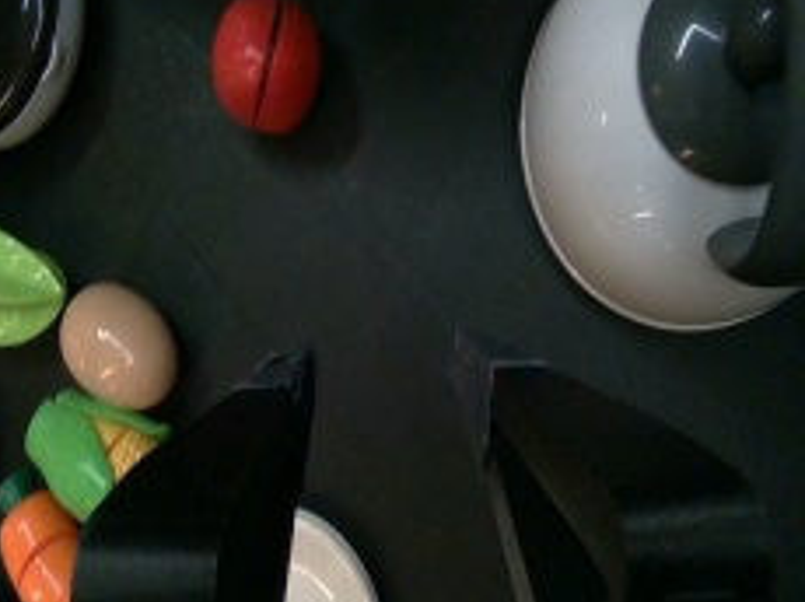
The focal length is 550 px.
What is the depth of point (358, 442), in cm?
24.9
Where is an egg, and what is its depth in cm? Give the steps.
Pixel: (117, 348)
Endpoints: (61, 346), (173, 346)
Size in pixels = 173 - 61 = 112 px
True size: about 5.2 cm
Distance from the camera = focal length * true size / size in pixels = 550 * 5.2 / 112 = 25.5 cm
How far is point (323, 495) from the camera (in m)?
0.253
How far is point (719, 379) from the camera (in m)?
0.210
